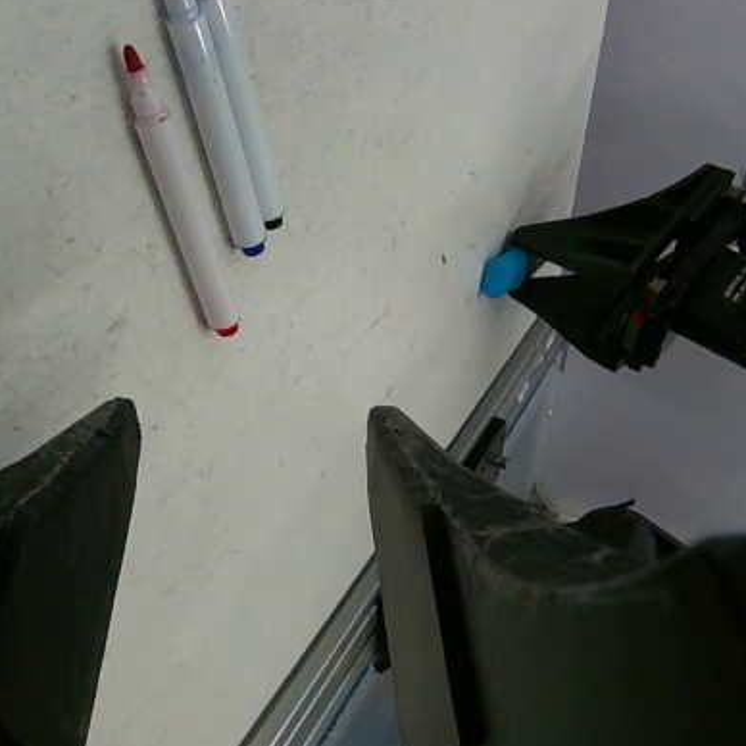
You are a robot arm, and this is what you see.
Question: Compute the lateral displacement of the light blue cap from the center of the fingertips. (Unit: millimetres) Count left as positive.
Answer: -143

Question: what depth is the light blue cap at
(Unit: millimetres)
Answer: 456

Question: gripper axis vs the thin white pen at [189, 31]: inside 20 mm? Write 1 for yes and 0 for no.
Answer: 0

